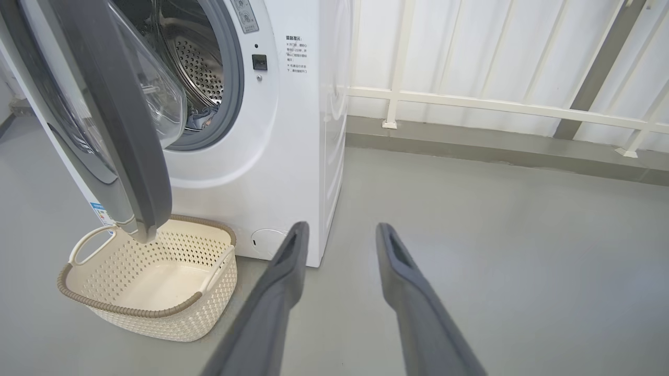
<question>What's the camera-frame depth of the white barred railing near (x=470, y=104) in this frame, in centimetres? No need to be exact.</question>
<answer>105 cm</answer>
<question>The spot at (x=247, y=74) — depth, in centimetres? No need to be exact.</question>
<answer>39 cm</answer>
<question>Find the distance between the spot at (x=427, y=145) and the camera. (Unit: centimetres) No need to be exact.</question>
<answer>107 cm</answer>
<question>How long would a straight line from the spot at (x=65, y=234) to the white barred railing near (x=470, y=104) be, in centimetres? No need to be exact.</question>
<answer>144 cm</answer>
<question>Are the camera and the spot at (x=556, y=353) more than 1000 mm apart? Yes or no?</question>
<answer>no</answer>
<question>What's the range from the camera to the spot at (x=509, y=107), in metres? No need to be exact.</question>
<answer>1.04 m</answer>
